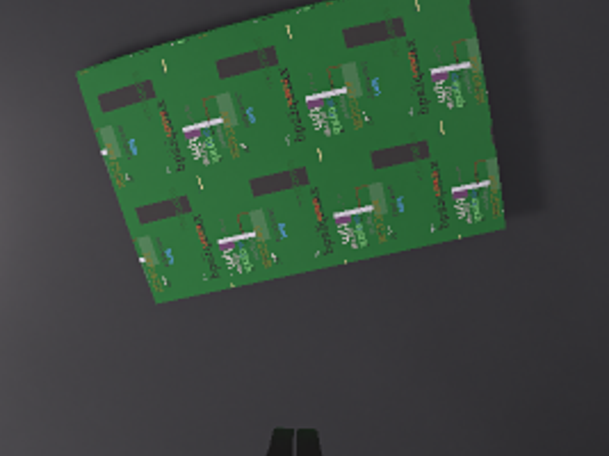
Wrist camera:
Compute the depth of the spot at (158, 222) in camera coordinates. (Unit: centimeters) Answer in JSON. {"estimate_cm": 38.3}
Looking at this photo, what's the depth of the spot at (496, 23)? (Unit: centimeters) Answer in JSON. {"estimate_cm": 35.3}
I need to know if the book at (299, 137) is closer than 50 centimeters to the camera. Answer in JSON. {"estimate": true}
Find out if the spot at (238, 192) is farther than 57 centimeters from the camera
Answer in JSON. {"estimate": false}
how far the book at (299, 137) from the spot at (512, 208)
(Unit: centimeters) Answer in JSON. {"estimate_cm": 14.5}
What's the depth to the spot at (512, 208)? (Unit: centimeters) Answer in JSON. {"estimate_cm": 39.6}
